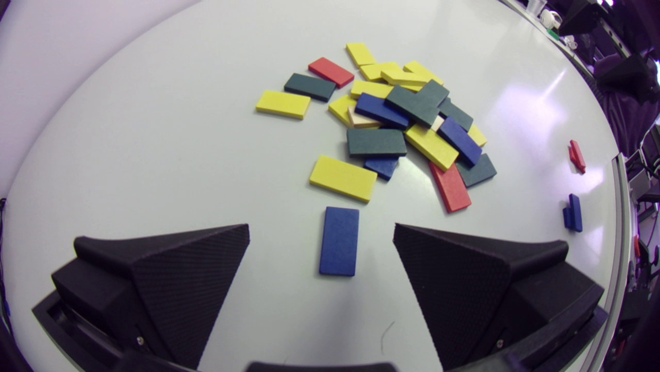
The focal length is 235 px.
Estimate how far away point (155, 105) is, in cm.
19.5
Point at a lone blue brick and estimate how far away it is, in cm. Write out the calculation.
Location: (339, 240)
Edge pixels: (321, 240), (357, 243)
Apparent size = √((357 - 321)² + (243 - 240)²) = 36 px
Real size ≈ 2.1 cm
Distance = focal length · real size / apparent size = 235 · 2.1 / 36 = 13.7 cm
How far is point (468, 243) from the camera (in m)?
0.056
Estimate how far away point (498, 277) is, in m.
0.039
